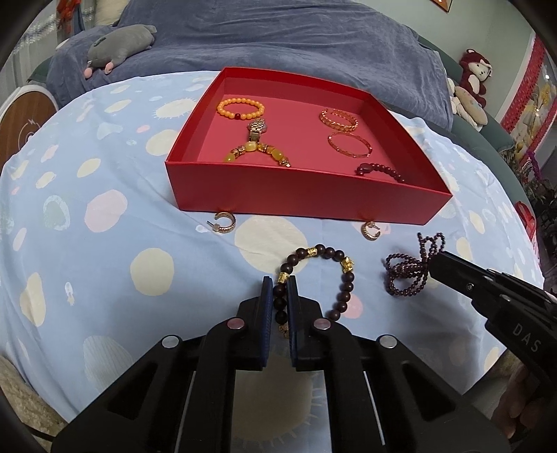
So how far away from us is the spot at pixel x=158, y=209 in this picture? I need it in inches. 5.8 inches
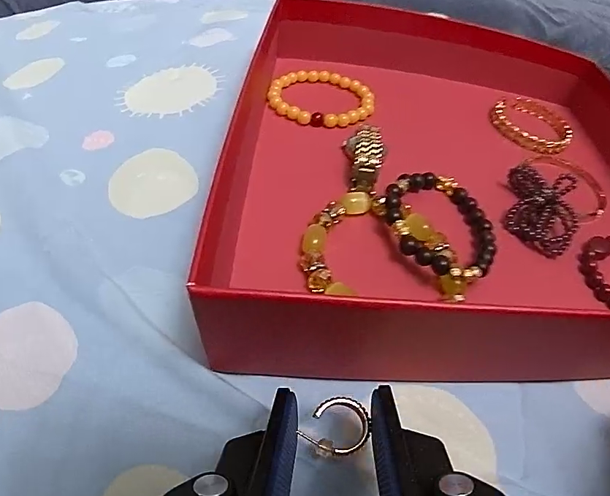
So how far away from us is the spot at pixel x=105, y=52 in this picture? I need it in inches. 12.1 inches
